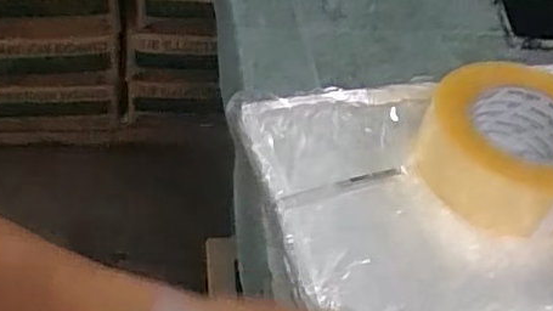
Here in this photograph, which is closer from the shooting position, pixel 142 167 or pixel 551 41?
pixel 551 41

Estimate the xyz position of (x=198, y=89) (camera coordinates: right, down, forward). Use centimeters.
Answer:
(-18.3, -15.5, 160.5)

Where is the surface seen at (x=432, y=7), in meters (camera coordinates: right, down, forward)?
(0.161, -0.154, 0.739)

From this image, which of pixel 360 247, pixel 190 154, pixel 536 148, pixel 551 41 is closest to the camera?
pixel 360 247

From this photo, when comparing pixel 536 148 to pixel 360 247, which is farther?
pixel 536 148

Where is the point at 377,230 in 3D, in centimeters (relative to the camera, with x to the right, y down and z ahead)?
(6.9, 5.2, 48.7)

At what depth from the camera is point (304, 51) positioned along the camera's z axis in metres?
0.674

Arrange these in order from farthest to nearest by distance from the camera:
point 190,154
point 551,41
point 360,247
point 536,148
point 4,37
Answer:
point 190,154 → point 4,37 → point 551,41 → point 536,148 → point 360,247

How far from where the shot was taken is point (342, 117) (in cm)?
57.3

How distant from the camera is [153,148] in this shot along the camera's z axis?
1708 millimetres

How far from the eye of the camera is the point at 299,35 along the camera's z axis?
690 mm

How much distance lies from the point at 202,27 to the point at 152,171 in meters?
0.433

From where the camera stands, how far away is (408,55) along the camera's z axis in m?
0.683

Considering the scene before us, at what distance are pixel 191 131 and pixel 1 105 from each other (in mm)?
450

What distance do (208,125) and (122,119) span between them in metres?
0.209

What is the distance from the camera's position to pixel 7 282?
0.328 meters

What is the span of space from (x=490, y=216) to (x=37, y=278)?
32.7 centimetres

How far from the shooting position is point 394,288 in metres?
0.466

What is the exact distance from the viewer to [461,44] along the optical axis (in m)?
0.695

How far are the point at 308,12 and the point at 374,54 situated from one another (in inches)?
3.42

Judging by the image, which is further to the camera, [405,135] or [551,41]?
[551,41]

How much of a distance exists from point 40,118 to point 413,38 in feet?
3.787

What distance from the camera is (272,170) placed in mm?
518
